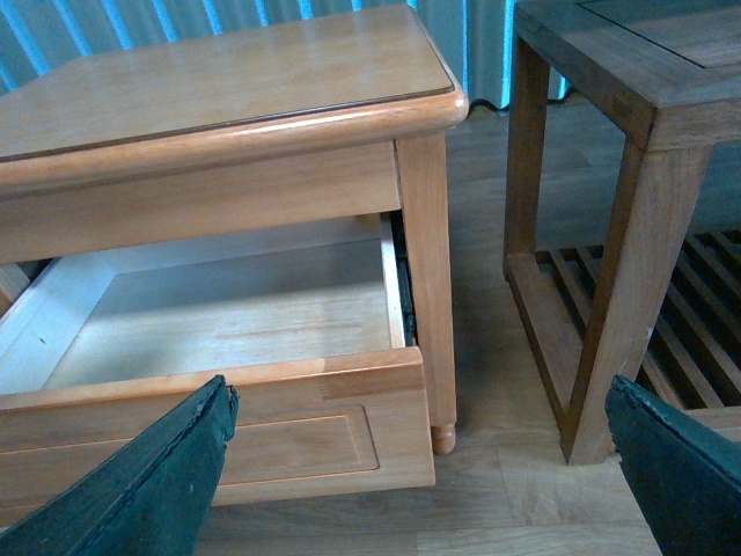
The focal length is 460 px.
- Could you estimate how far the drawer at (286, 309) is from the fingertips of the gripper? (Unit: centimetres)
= 38.0
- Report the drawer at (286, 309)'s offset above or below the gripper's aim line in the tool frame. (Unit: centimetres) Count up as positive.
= -18.8
